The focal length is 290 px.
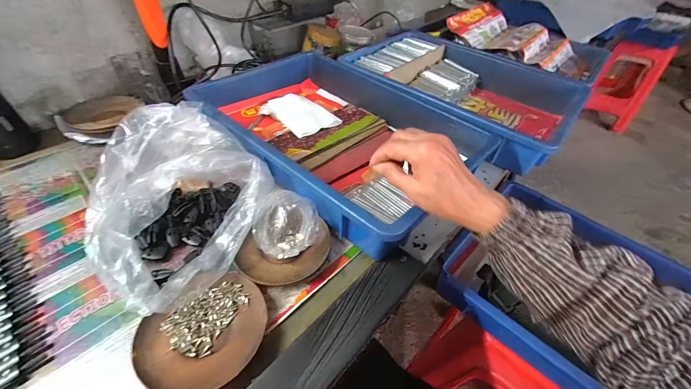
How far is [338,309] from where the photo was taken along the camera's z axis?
0.310 meters

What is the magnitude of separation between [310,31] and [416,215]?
0.531 m

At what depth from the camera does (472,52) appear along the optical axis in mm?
701

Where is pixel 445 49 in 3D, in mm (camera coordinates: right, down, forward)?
(249, -359, 728)

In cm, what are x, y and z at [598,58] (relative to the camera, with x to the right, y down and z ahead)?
(65.9, -35.3, 76.6)

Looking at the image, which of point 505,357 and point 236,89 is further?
point 236,89

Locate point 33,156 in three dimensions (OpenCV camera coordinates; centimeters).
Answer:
(-48.2, -5.9, 45.4)

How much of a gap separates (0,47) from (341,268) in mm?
583

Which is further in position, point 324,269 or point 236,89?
point 236,89

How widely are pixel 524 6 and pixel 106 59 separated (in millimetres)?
1315

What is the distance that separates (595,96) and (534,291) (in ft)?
8.418

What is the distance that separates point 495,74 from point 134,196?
0.755 meters

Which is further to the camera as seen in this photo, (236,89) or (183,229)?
(236,89)

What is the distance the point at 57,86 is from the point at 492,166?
0.752 meters

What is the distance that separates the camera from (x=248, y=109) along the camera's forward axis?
56.8cm

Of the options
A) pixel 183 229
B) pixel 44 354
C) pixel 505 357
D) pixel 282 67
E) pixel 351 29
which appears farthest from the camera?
pixel 351 29

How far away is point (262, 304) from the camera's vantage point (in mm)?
303

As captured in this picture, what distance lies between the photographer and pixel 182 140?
1.215ft

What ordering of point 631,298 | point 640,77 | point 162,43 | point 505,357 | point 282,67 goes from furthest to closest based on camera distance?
point 640,77, point 282,67, point 162,43, point 505,357, point 631,298

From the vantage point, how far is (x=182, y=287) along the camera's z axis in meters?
0.293

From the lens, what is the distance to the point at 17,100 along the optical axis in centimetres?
46.0

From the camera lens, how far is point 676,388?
213 millimetres

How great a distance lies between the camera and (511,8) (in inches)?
44.76
